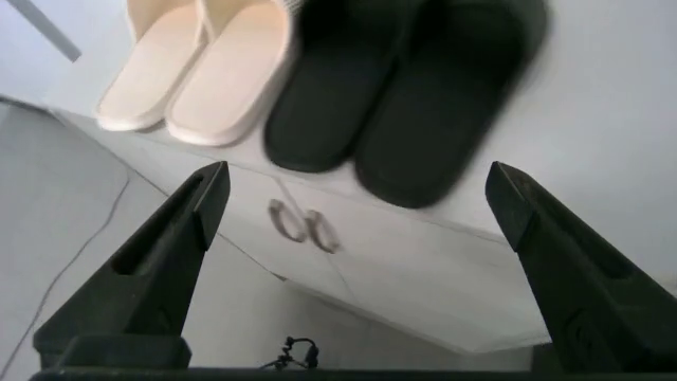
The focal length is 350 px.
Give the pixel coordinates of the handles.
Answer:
(313, 232)

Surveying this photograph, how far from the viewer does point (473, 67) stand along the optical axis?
0.316 metres

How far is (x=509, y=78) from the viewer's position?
1.001 feet

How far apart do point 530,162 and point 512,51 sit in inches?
4.10

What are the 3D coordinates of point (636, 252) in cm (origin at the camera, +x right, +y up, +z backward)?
(20.6, -4.3, -23.5)

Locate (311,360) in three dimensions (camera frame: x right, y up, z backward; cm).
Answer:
(-6.0, -40.4, -81.6)

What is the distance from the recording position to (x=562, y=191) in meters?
0.269

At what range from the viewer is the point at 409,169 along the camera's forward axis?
299mm

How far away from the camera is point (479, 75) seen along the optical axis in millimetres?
312

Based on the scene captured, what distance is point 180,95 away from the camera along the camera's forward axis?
386 millimetres

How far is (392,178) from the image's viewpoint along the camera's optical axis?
0.300 meters

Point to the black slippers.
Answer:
[402,95]

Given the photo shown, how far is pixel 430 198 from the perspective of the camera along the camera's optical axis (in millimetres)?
289
